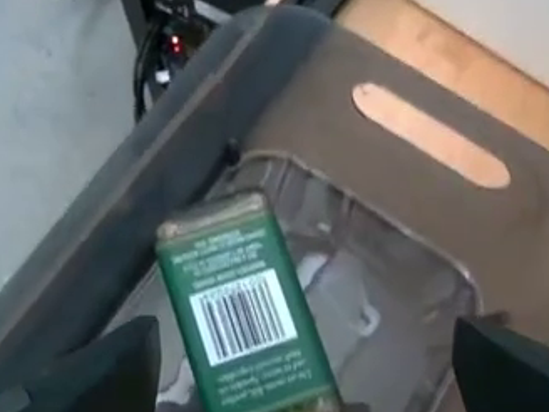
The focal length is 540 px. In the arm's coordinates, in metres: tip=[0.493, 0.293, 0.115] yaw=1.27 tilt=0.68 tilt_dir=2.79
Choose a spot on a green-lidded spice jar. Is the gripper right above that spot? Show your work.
Green-lidded spice jar: at (255, 347)
Going straight down, the gripper lands at: (279, 378)
Error right in the picture: about -0.007 m
Error up in the picture: about 0.008 m
Picture right, in the arm's axes = (cos(yaw), sin(yaw)) = (cos(1.27), sin(1.27)) = (0.296, 0.955)
Picture up, in the arm's axes = (-sin(yaw), cos(yaw)) = (-0.955, 0.296)
Move = error right * picture right + error up * picture up = -0.007 * (0.296, 0.955) + 0.008 * (-0.955, 0.296) = (-0.010, -0.004) m
New position = tip + move = (0.493, 0.293) + (-0.010, -0.004) = (0.483, 0.289) m
Length of the move = sqrt((-0.010)^2 + (-0.004)^2) = 0.011 m
Lined up (within 0.02 m)? 0.011 < 0.02, so yes
